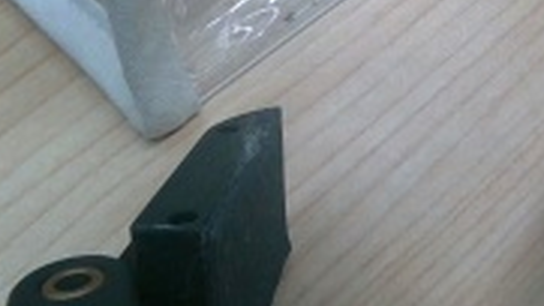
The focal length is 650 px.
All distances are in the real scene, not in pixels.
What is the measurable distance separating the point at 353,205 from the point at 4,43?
0.077m

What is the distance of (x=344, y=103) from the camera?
0.120 metres

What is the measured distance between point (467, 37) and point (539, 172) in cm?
3.1

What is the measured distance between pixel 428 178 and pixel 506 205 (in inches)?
0.55

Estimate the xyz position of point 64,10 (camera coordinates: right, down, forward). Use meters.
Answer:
(-0.038, -0.027, 0.133)

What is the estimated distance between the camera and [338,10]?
0.426 ft

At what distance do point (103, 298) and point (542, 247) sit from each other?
0.068 meters

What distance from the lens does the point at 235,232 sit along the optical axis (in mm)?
77

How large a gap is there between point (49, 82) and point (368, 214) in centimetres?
6.6

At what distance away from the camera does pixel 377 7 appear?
0.129 metres

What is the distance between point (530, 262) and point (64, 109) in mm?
87

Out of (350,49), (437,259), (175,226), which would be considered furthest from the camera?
(350,49)

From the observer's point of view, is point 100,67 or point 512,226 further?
point 100,67

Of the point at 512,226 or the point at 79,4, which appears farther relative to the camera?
the point at 79,4

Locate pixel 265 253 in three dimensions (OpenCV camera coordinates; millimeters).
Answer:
(0, 13, 88)

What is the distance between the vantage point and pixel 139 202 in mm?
116

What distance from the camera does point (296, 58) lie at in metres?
0.126

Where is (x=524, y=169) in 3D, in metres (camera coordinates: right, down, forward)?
(0.044, 0.003, 0.107)

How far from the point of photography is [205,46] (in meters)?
0.130

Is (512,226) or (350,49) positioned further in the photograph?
(350,49)

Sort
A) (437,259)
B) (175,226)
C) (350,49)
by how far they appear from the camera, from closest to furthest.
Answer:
(175,226)
(437,259)
(350,49)

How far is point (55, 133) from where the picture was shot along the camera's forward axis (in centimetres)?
12.6

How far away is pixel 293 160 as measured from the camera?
0.116 meters
